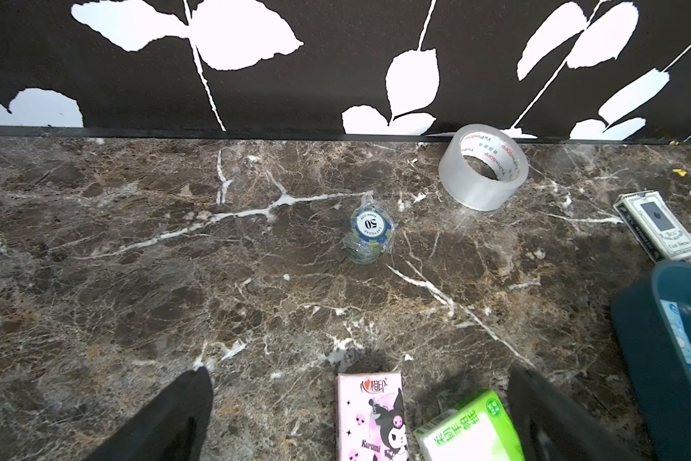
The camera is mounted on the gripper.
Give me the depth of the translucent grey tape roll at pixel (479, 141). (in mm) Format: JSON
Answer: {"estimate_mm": 402}
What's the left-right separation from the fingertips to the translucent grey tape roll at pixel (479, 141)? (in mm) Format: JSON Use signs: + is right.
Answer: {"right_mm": 156}
